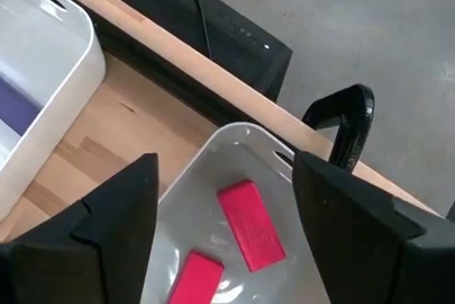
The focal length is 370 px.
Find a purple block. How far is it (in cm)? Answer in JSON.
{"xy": [5, 101], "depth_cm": 29.6}
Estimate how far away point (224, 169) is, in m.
0.306
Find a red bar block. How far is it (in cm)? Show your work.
Location: (239, 197)
Endpoints: (234, 185), (268, 265)
Apparent span = sqrt((268 - 234)**2 + (265 - 185)**2) = 87 px
Actual span ~ 6.3 cm
Depth = focal length * actual span / apparent span = 370 * 6.3 / 87 = 26.8 cm
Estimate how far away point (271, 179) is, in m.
0.306
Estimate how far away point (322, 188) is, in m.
0.085
